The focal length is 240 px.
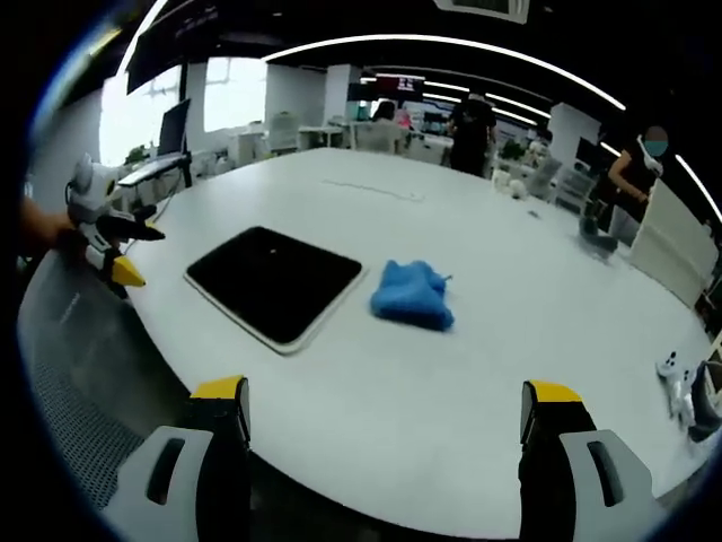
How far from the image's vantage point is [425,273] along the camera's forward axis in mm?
277

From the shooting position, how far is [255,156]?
13.083ft

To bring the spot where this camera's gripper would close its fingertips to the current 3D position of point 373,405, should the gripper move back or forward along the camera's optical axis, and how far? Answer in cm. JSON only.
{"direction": "forward", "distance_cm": 4.5}

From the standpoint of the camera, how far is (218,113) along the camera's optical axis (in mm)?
3201

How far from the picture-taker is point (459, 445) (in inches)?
5.72

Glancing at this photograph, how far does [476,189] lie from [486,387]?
76.6cm

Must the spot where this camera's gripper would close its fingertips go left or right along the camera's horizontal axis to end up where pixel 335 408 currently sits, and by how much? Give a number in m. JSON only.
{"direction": "left", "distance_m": 0.043}

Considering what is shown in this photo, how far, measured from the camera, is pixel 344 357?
0.681 feet

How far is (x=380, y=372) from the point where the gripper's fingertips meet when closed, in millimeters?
78

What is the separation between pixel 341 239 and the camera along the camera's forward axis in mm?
373

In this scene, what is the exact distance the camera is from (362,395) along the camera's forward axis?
0.588 ft

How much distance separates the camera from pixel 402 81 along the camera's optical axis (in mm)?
2186

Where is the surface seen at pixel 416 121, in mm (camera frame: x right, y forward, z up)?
(930, 4522, 3486)

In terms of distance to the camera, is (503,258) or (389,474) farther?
(503,258)

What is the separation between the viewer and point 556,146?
3.09 meters

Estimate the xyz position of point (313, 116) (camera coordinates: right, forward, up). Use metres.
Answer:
(-1.708, 5.277, 4.316)

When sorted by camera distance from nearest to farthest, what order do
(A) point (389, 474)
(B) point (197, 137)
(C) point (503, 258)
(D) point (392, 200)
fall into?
1. (A) point (389, 474)
2. (C) point (503, 258)
3. (D) point (392, 200)
4. (B) point (197, 137)

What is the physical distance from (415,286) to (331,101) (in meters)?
6.75

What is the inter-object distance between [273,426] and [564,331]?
362 millimetres

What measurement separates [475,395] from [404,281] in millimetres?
147

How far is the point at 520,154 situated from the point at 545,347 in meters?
3.25

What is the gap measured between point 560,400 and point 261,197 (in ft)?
2.03

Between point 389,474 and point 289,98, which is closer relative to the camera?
point 389,474

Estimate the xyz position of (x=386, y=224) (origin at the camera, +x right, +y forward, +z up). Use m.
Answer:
(0.020, 0.435, 0.095)

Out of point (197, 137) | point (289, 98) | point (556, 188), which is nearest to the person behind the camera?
point (556, 188)

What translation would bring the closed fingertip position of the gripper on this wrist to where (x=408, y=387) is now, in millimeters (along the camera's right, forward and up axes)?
(17, 61, -42)

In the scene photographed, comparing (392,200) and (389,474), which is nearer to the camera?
(389,474)
